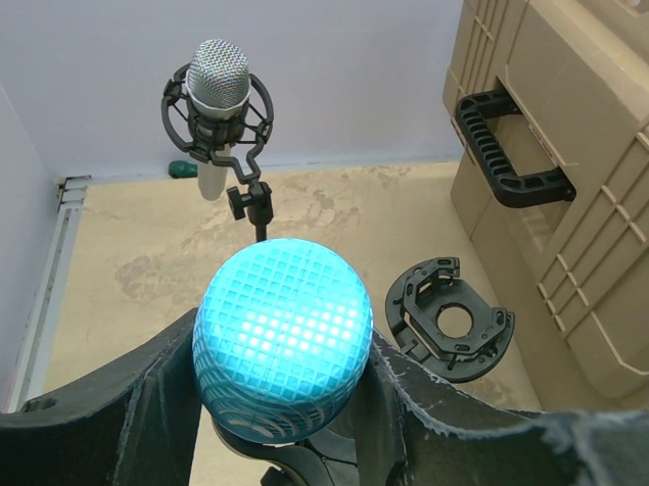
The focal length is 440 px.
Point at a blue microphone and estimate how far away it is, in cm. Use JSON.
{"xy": [282, 324], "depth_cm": 9.4}
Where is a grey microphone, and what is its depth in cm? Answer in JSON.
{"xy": [216, 81], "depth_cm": 31.2}
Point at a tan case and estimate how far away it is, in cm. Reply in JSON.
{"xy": [607, 262], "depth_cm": 31.7}
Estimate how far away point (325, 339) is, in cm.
9.4
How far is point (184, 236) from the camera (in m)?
0.685
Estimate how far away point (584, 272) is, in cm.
34.5
